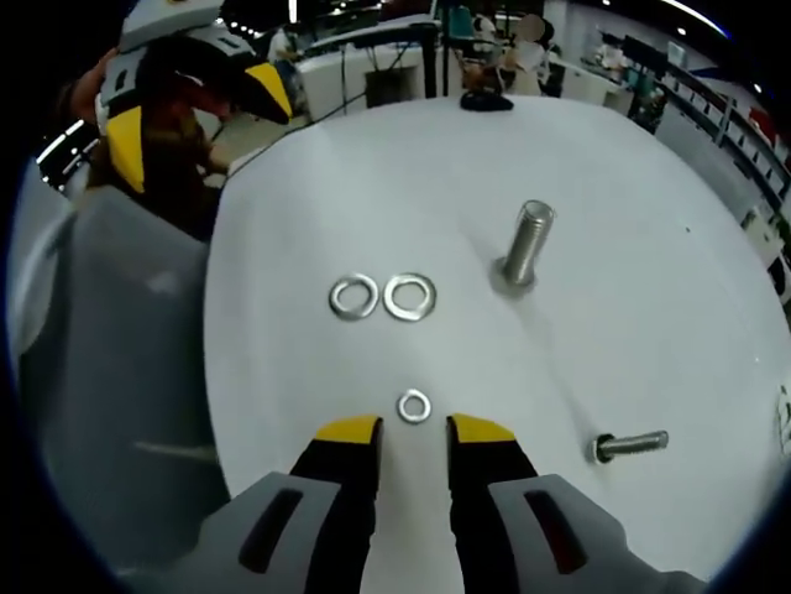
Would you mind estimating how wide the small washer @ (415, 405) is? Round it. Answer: 2 cm.
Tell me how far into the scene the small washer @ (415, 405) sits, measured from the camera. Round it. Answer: 14 cm.
